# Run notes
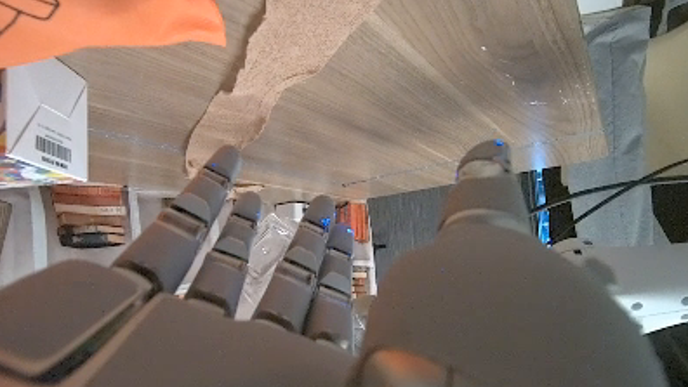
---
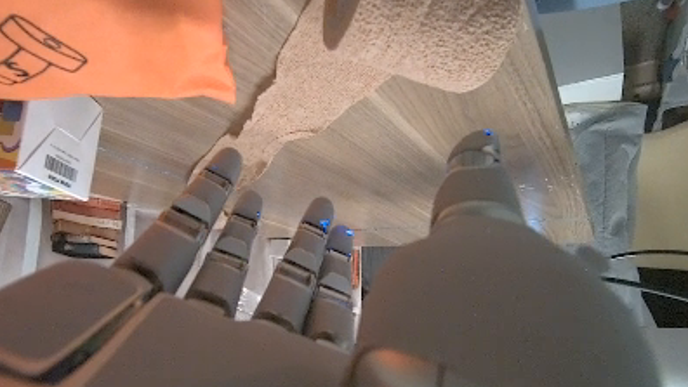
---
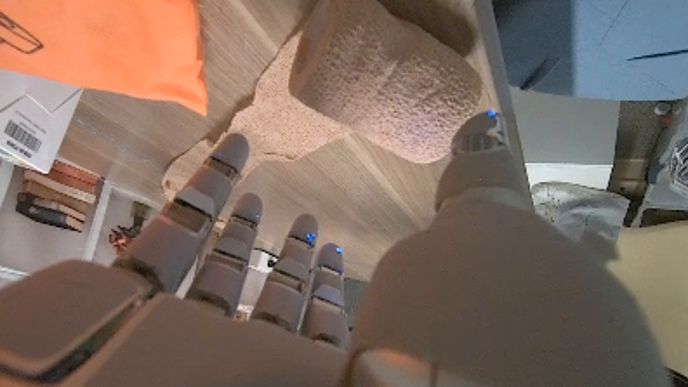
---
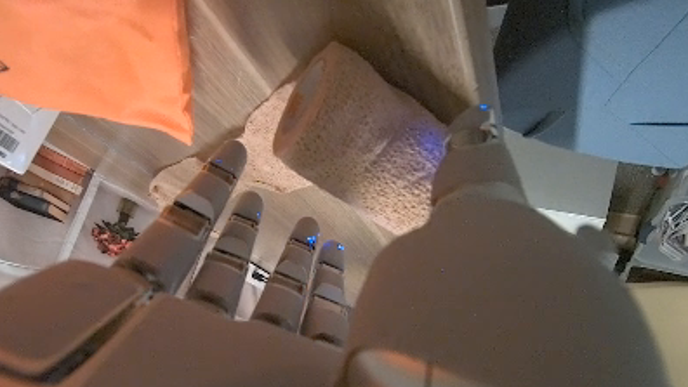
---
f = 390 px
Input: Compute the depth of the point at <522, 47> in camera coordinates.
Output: 74 cm
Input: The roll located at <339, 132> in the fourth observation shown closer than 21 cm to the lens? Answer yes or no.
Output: yes
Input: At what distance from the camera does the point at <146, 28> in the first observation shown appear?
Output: 19 cm
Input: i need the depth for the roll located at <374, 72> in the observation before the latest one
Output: 16 cm
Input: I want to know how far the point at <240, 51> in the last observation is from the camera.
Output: 19 cm
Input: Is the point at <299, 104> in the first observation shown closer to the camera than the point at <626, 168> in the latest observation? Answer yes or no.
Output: yes
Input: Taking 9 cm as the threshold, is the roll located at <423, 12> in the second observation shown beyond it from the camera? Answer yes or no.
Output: yes
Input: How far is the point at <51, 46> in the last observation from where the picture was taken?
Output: 14 cm
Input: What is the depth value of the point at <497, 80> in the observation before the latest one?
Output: 23 cm
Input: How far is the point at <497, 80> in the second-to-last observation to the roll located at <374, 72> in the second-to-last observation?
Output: 9 cm
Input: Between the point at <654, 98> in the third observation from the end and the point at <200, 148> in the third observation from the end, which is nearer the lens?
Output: the point at <200, 148> in the third observation from the end
